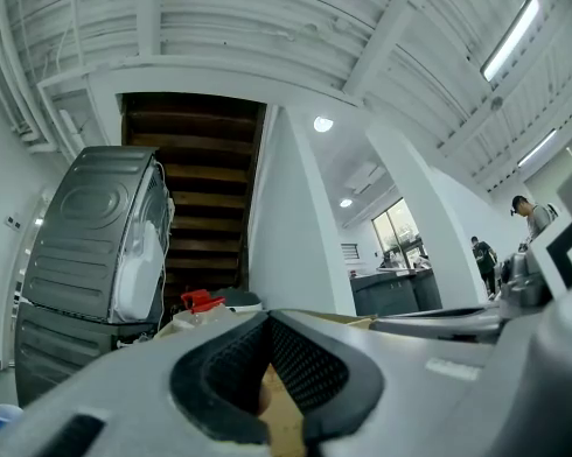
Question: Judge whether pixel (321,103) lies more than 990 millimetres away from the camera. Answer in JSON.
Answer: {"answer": true}

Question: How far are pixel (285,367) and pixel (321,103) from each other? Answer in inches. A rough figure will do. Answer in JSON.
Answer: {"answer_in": 65}

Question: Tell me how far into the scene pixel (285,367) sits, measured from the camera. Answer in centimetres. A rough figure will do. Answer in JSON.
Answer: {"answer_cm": 9}

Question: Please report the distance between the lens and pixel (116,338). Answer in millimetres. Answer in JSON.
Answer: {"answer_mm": 366}

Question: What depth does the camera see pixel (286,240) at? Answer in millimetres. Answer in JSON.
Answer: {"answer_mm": 1134}

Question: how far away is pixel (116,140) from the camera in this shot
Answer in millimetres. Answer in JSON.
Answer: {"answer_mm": 1123}

